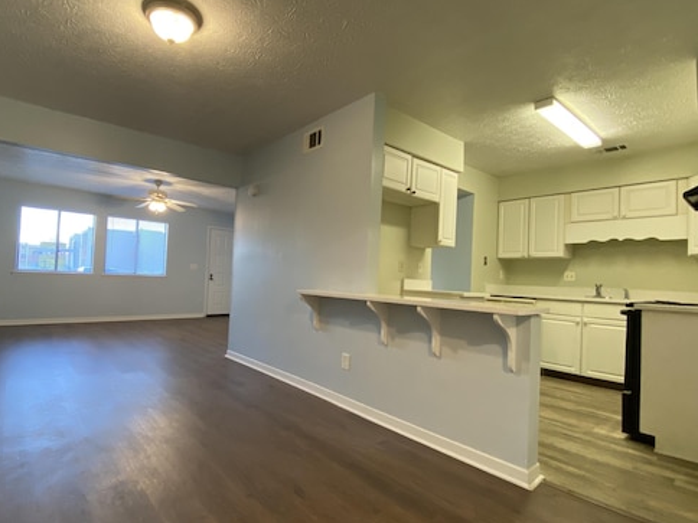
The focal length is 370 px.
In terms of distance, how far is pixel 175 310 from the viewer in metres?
7.83

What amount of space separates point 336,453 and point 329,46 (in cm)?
261

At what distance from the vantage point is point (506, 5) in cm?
211

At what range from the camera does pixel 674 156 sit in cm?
441

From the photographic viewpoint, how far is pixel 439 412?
8.45ft

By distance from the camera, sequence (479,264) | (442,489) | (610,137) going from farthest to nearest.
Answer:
1. (479,264)
2. (610,137)
3. (442,489)

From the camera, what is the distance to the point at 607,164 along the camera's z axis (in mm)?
4832

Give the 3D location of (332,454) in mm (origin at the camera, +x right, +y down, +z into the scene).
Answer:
(-121, 1214, 2326)

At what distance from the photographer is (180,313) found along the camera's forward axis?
312 inches

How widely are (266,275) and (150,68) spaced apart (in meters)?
2.26

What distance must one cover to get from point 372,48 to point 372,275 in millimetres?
1621

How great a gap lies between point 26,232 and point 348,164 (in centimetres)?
650

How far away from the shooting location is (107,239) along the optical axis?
6.95m

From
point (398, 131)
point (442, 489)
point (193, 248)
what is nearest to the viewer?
point (442, 489)

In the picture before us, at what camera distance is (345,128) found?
10.7ft

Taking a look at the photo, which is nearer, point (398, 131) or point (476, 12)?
point (476, 12)

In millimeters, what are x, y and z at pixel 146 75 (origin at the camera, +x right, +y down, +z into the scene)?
(-1552, -1415, 2657)

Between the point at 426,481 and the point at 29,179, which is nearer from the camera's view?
the point at 426,481

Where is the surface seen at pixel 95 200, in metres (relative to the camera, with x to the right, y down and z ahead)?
(-5.02, -1.20, 6.76)

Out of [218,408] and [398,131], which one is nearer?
[218,408]

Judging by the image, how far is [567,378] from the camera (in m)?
4.66

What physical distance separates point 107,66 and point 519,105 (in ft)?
10.8

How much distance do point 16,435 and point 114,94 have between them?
266 centimetres
